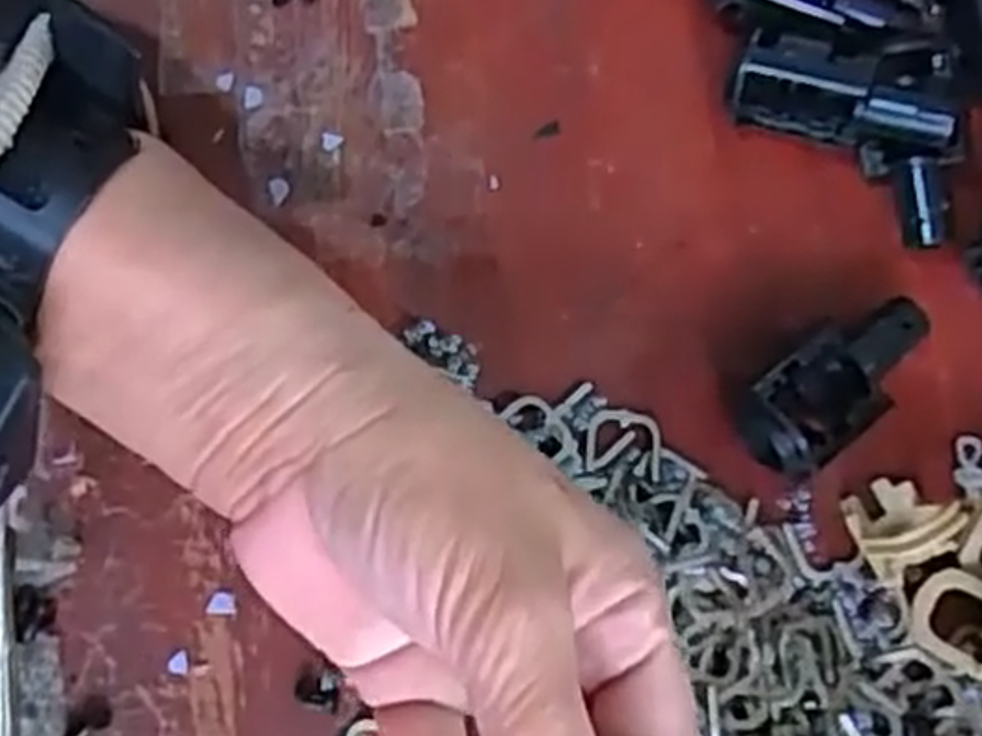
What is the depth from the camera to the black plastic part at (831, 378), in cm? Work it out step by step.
Edge pixels: (755, 458), (920, 307)
Actual size across the line of sight ≈ 5.5 cm
Size in pixels = √((920 − 755)² + (458 − 307)²) = 224 px
Focal length ≈ 1240 px
Distance = focal length × actual size ÷ size in pixels = 1240 × 5.5 ÷ 224 = 30.4 cm
